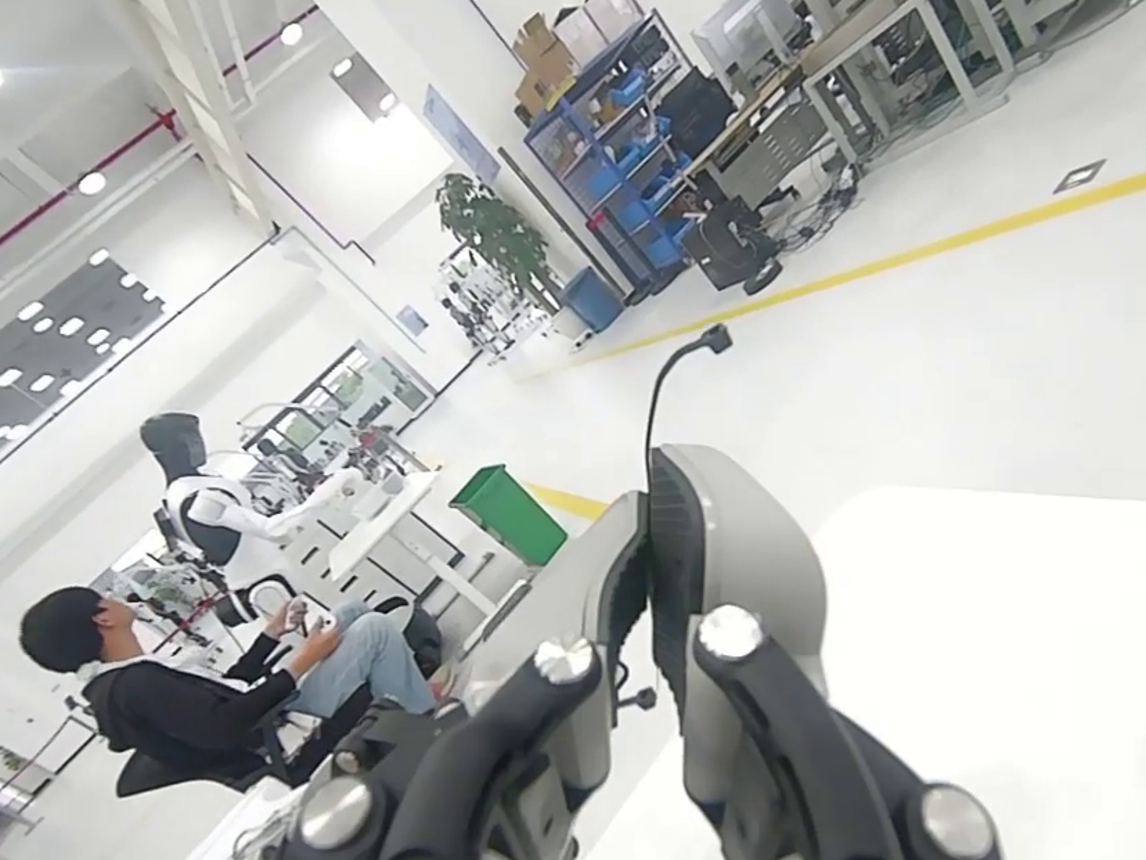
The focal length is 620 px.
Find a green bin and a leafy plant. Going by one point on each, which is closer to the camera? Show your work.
Green bin: at (490, 500), depth ≈ 256.8 cm
Leafy plant: at (472, 211), depth ≈ 525.4 cm
Compare the depths: 256.8 < 525.4
Answer: green bin
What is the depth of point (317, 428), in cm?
563.1
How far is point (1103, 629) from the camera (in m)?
0.326
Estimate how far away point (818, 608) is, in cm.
9.4
